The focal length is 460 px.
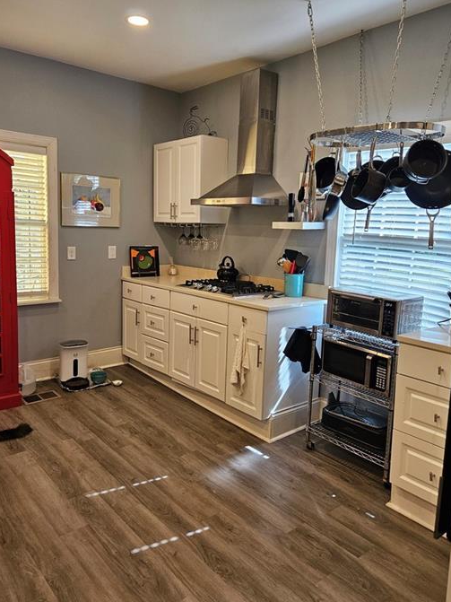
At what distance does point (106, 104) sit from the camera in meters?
4.29

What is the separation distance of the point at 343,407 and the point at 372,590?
4.38 feet

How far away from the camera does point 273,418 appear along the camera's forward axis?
10.6ft

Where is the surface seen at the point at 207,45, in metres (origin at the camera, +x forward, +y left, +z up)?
(3.41, 0.14, 1.94)

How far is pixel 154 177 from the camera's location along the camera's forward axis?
4.72m

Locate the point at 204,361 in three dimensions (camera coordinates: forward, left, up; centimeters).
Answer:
(366, 16, -47)

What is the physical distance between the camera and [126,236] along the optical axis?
4.65m

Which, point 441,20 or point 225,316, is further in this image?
point 225,316

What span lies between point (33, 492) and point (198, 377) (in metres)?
1.51

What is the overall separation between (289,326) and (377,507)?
1249 millimetres

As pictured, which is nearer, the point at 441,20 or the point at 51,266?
the point at 441,20

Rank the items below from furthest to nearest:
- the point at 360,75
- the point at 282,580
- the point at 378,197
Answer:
the point at 360,75 > the point at 378,197 > the point at 282,580

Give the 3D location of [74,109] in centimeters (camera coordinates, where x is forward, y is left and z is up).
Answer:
(411, 137, 174)

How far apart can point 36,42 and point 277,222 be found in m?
2.34

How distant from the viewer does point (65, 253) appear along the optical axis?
426 centimetres

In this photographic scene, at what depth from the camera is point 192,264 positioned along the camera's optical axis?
4810 mm

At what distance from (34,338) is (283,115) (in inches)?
115

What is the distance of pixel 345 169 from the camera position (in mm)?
3177

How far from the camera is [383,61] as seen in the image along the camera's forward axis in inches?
119

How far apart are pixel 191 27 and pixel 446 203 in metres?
2.06

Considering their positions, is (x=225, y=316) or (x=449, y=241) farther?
(x=225, y=316)

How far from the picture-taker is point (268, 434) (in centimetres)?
325

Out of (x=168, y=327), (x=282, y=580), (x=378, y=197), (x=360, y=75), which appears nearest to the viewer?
(x=282, y=580)
